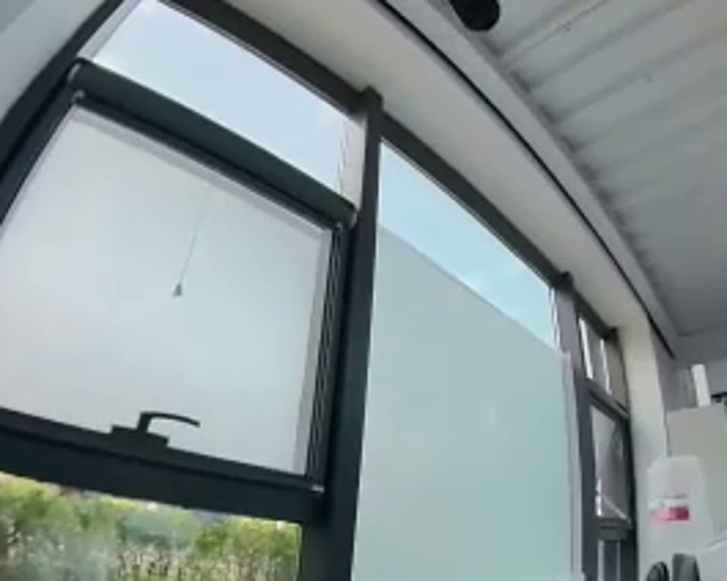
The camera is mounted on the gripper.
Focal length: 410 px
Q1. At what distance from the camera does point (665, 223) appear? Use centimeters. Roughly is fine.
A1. Estimated at 259 centimeters.

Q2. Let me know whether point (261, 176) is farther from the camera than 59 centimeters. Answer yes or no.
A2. yes

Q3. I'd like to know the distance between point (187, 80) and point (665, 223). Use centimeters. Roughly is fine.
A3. roughly 293 centimeters

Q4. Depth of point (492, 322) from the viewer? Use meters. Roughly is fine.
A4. Depth: 1.85 meters.

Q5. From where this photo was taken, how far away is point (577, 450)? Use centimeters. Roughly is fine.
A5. Depth: 199 centimeters.

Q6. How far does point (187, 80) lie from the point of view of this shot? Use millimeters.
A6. I'd say 1211 millimeters.

